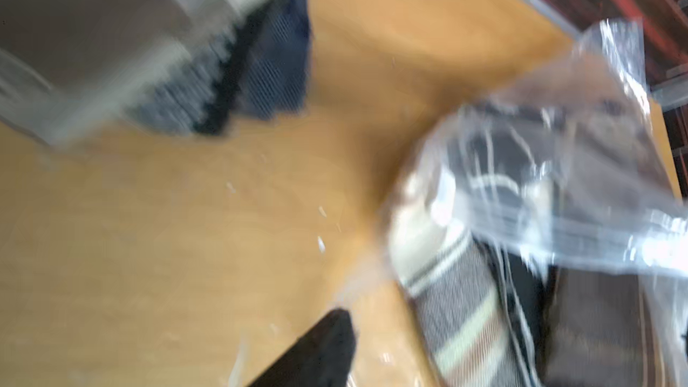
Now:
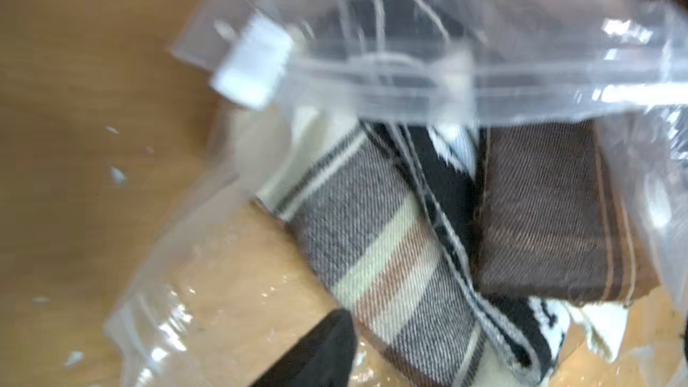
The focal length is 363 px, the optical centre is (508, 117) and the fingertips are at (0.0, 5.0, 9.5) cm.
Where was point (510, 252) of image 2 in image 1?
[570, 351]
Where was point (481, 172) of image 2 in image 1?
[552, 280]
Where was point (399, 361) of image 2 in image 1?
out of view
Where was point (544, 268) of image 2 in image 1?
[595, 370]
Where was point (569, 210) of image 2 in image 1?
[617, 323]
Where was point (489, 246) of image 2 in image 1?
[555, 342]
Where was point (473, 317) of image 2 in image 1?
out of view
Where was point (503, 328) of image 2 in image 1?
out of view
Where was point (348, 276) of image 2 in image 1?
[446, 346]
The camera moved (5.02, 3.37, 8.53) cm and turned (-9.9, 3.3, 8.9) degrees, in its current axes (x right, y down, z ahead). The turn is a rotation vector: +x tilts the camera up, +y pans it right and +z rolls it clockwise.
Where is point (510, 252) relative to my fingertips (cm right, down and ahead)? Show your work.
Match in image 1: (570, 351)
Lens distortion: small
Without the rotation = (570, 351) rotated by (9.9, -3.3, -8.9) degrees = (572, 260)
Parallax in x = 572 - 510 = 62 px
Pixels from centre = 572 - 508 = 64 px
Depth = (focal length * move right - pixels from centre * move ahead) / parallax = (363 * 5.02 - 64 * 8.53) / 62 = (1822.26 - 545.92) / 62 = 1276.34 / 62 = 20.6 cm
Right of the camera ~ 0.1 cm
Down from the camera ~ 7.1 cm
Offset = (right, down, depth) - fingertips = (0.1, 7.1, 20.6) - (0.0, 5.0, 9.5) = (0.1, 2.1, 11.1) cm
Between the fingers? no
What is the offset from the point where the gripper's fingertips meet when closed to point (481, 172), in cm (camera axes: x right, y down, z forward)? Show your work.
Match in image 1: (552, 280)
Lens distortion: small
Without the rotation = (552, 280) rotated by (9.9, -3.3, -8.9) degrees = (547, 202)
Parallax in x = 547 - 481 = 66 px
Pixels from centre = 547 - 508 = 39 px
Depth = (focal length * move right - pixels from centre * move ahead) / parallax = (363 * 5.02 - 39 * 8.53) / 66 = (1822.26 - 332.67) / 66 = 1489.59 / 66 = 22.6 cm
Right of the camera ~ -1.7 cm
Down from the camera ~ 3.2 cm
Offset = (right, down, depth) - fingertips = (-1.7, 3.2, 22.6) - (0.0, 5.0, 9.5) = (-1.7, -1.8, 13.1) cm
Between the fingers? no
